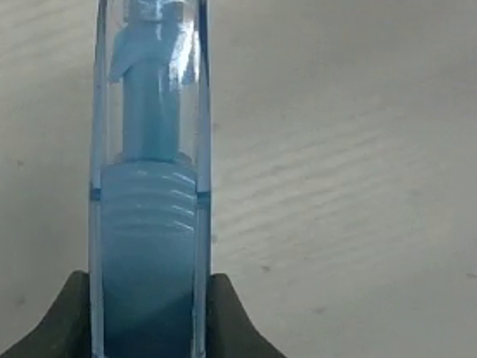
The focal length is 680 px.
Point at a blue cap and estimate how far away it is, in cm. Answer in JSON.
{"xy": [151, 113], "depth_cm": 12.6}
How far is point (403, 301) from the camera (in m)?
0.224
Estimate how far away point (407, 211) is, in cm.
22.1
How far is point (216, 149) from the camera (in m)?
0.203
